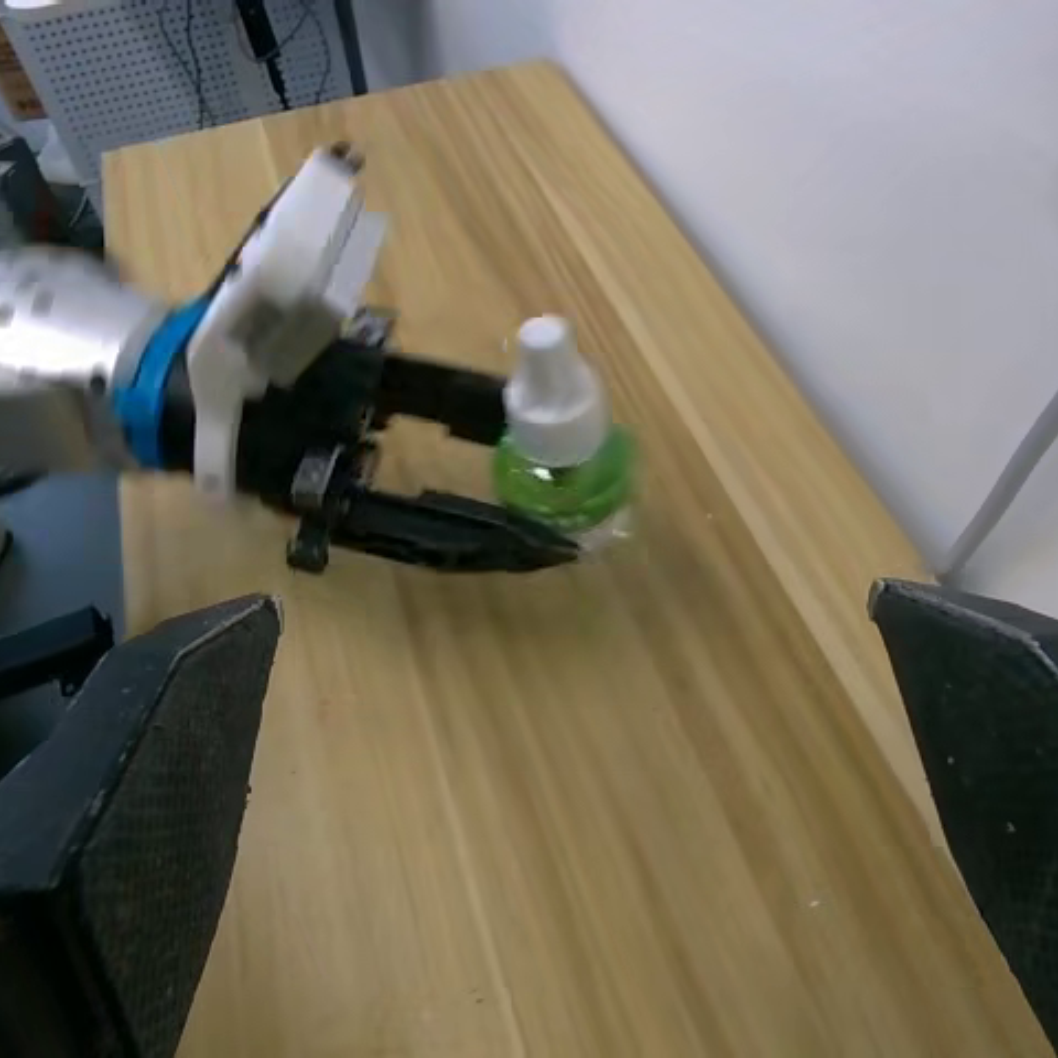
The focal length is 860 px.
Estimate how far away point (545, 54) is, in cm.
58.8
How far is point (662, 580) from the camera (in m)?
0.32
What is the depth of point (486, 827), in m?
0.27
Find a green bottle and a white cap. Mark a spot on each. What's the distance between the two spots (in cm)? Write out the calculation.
Green bottle: pixel (563, 461), depth ≈ 25.1 cm
White cap: pixel (558, 408), depth ≈ 24.1 cm
Gap across the image ≈ 1.4 cm
Depth gap = 25.1 - 24.1 = 1.0 cm
Distance = √(gap across the image² + depth gap²) = √(1.4² + 1.0²) = 1.7 cm
